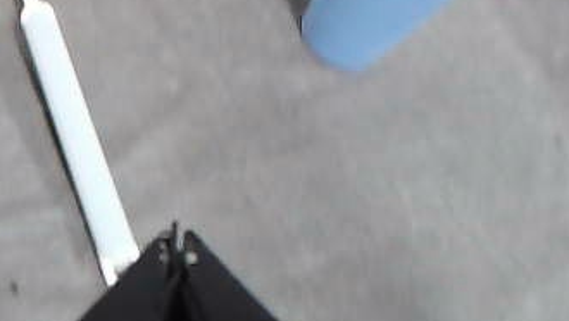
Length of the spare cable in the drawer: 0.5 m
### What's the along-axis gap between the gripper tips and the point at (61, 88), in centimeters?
27

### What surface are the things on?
They are on a grey, slightly mottled surface that looks a bit wrinkled.

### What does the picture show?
A blurry view of a long, thin white object and part of a blue object on a grey surface, with a dark gripper at the bottom edge.

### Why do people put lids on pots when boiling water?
A lid traps heat, so the water boils faster.

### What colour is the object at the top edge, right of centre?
It is blue.

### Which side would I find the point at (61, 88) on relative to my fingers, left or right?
left

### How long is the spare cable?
The spare cable is 0.5 m long.

